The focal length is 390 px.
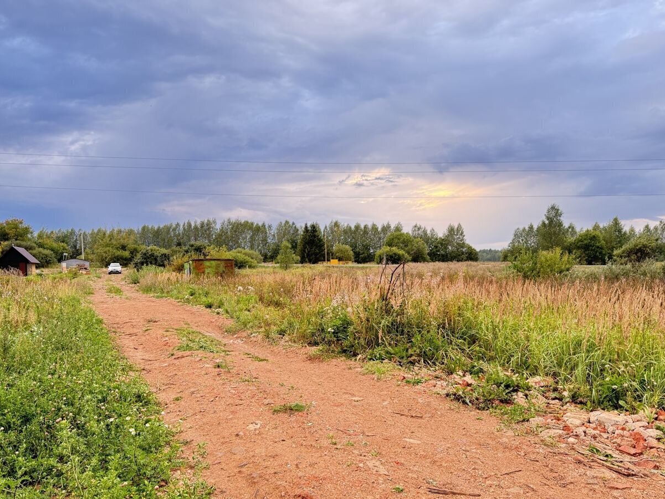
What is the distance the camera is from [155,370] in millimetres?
5861

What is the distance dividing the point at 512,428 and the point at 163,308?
11.5 meters

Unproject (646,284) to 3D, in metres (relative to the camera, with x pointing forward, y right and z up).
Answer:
(10.07, 8.05, -0.91)

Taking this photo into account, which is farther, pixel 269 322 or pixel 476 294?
pixel 269 322

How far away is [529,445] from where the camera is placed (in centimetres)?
354

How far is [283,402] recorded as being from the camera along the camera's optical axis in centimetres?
450

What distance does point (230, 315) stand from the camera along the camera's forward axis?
10.8 meters

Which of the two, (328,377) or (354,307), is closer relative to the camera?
(328,377)

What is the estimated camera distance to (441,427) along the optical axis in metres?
3.93

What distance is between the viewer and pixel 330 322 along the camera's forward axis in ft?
24.1

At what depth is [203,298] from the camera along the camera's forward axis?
13735 millimetres

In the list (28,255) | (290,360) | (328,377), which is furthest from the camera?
(28,255)

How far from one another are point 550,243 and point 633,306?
4286 cm

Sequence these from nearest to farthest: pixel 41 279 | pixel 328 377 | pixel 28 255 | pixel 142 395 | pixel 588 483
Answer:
pixel 588 483
pixel 142 395
pixel 328 377
pixel 41 279
pixel 28 255

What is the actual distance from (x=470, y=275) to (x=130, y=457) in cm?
1420

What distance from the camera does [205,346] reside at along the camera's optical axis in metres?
7.18

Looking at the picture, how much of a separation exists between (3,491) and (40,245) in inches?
3425

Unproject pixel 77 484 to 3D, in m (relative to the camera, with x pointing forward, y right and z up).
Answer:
(2.62, -1.73, -1.60)

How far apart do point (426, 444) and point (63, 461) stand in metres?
3.04

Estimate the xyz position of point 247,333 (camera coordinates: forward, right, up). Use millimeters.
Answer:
(8677, -1909, -1886)

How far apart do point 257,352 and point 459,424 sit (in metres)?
4.24

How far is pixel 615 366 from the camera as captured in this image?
472cm

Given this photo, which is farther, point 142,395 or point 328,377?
point 328,377
